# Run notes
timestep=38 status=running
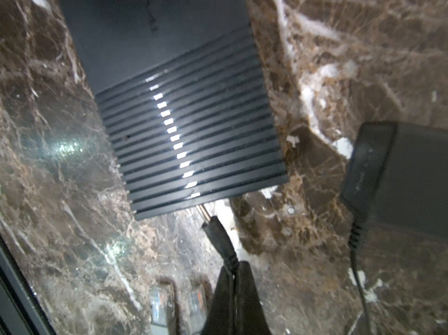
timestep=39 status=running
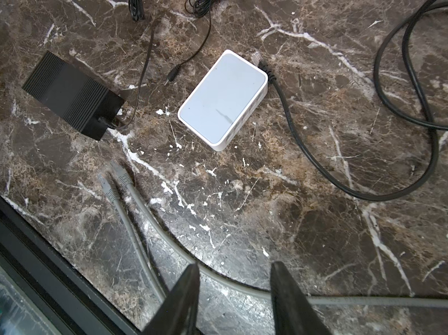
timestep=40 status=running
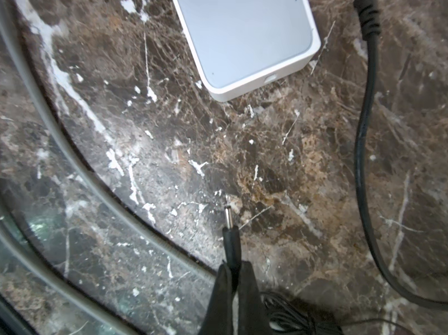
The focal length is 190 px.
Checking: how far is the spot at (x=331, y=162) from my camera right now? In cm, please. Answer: 12.8 cm
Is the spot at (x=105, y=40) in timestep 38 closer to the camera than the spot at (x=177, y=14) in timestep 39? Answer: yes
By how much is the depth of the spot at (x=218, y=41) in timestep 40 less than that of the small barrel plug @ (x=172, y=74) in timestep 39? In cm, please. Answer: 15.7 cm
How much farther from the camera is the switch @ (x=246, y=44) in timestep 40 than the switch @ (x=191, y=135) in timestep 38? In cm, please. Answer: 3.8 cm
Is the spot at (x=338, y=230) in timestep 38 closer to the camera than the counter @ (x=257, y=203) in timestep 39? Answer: yes
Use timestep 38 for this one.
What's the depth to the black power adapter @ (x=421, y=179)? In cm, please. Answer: 5.7 cm
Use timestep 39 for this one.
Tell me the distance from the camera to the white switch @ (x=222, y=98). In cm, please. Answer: 22.3 cm
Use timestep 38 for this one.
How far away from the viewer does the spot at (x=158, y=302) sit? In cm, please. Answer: 11.4 cm
